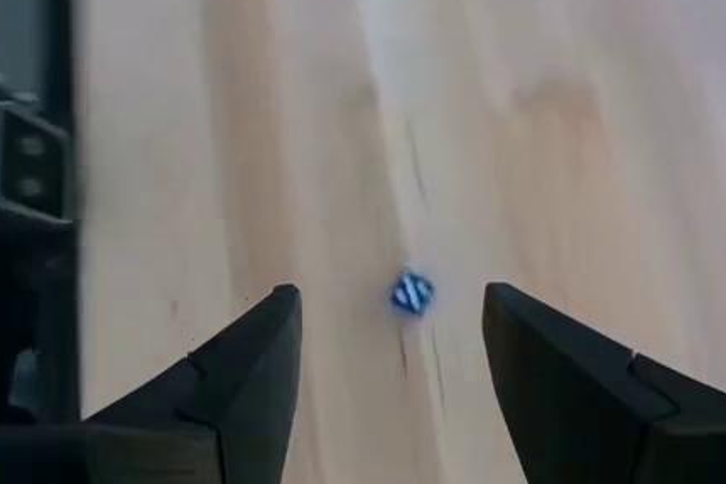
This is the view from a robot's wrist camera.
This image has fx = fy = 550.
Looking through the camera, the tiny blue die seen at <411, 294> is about 206 mm away.
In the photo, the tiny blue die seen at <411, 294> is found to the right of the gripper.
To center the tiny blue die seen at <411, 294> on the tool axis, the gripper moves 11 mm to the right and 42 mm down.
